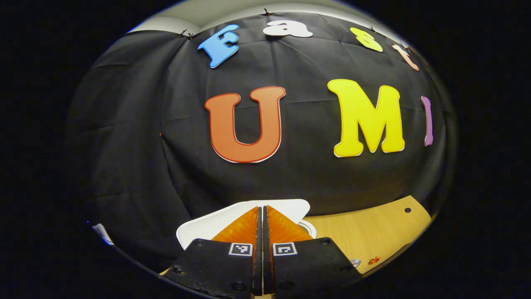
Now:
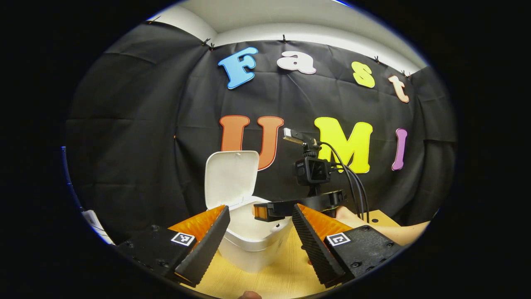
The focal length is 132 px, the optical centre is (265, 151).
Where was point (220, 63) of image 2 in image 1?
[200, 46]
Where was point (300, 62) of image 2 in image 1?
[291, 28]
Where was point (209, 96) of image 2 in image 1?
[191, 82]
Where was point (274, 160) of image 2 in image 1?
[281, 142]
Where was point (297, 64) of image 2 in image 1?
[288, 30]
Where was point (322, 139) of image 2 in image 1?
[342, 108]
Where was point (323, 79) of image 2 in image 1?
[324, 41]
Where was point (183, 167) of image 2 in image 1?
[175, 168]
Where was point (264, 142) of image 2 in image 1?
[263, 120]
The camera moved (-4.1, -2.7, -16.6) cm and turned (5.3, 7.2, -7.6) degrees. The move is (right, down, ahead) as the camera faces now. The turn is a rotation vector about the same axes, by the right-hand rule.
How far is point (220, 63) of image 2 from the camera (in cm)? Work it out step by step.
Match in image 1: (200, 46)
Lens distortion: too large to triangulate
Depth ≈ 60.5 cm
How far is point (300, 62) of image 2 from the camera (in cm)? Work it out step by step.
Match in image 1: (291, 28)
Lens distortion: too large to triangulate
Depth ≈ 56.6 cm
